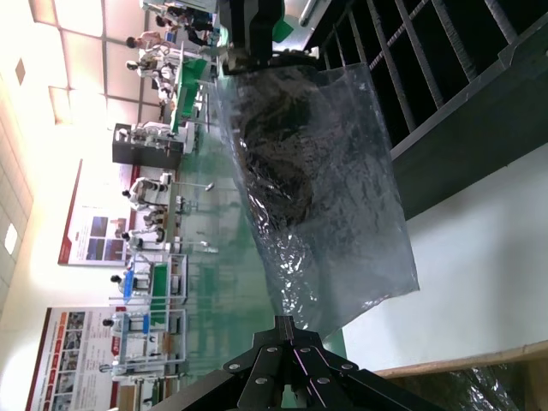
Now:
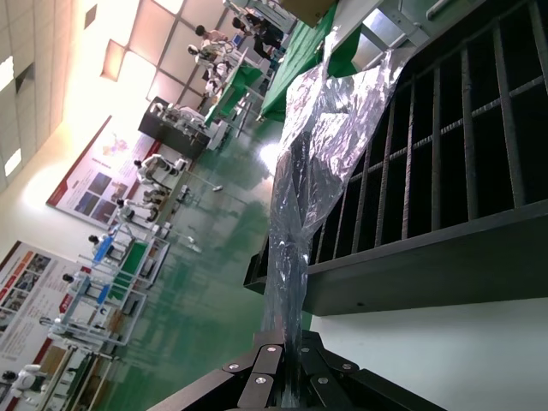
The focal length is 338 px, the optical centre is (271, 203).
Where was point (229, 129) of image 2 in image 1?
[197, 127]
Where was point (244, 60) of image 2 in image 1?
[184, 55]
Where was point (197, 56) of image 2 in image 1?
[138, 69]
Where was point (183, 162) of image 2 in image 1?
[168, 175]
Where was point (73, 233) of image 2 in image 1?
[94, 281]
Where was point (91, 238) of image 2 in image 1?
[113, 279]
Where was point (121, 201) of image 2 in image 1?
[125, 234]
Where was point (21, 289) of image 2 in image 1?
[71, 349]
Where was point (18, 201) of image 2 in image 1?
[31, 272]
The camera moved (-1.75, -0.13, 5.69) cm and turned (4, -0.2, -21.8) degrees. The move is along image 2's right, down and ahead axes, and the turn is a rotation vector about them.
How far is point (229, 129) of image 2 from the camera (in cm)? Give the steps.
Same point in image 1: (197, 127)
Lens distortion: small
Corrected for the turn = (197, 127) rotated by (-4, 0.2, 21.8) degrees = (228, 130)
Parallax in x = 228 − 229 = -1 px, too small to triangulate
Depth ≈ 676.8 cm
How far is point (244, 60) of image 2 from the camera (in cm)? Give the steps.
Same point in image 1: (184, 55)
Lens distortion: small
Corrected for the turn = (184, 55) rotated by (-4, 0.2, 21.8) degrees = (243, 61)
Parallax in x = 243 − 244 = -1 px, too small to triangulate
Depth ≈ 536.5 cm
